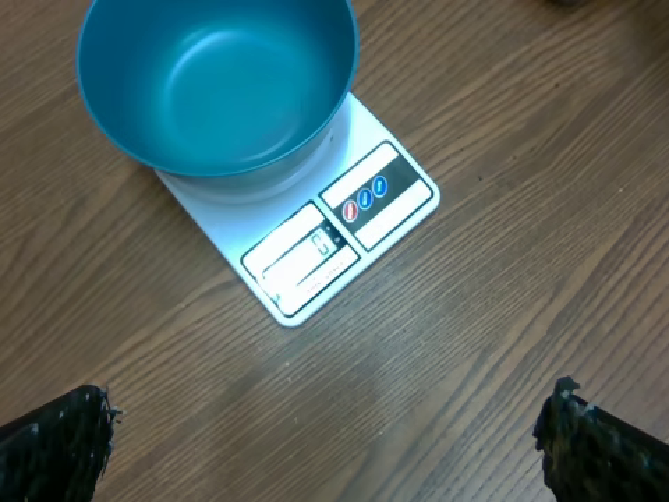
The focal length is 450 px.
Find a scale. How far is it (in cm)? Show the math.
Location: (303, 221)
Edges: (222, 253), (380, 122)
Size in the image = sqrt((380 - 222)^2 + (253 - 122)^2) = 205 px
Actual size: about 15.3 cm
Distance from the camera = focal length * actual size / size in the image = 450 * 15.3 / 205 = 33.6 cm
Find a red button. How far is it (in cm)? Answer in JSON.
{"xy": [349, 209], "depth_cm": 33.1}
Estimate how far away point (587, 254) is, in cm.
34.1
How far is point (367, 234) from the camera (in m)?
0.330
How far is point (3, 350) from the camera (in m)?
0.333
